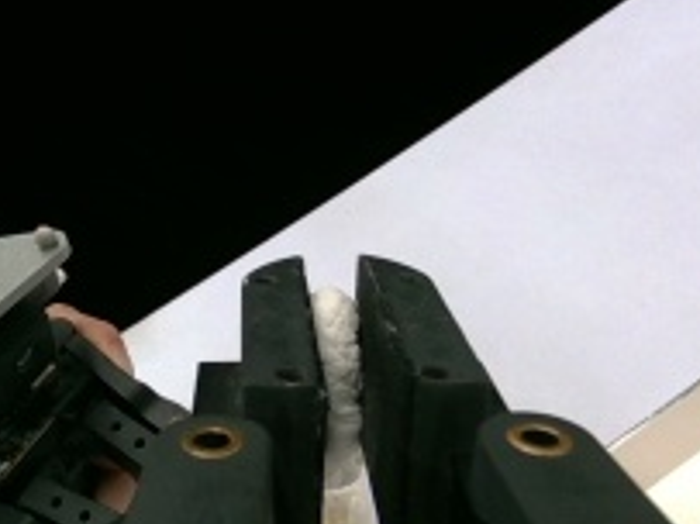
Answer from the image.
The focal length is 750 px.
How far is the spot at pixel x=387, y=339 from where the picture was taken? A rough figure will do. 4 in
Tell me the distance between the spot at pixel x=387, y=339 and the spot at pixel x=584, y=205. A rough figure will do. 13 in
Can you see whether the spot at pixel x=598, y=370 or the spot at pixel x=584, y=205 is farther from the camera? the spot at pixel x=584, y=205
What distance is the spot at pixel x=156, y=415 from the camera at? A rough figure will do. 9 in
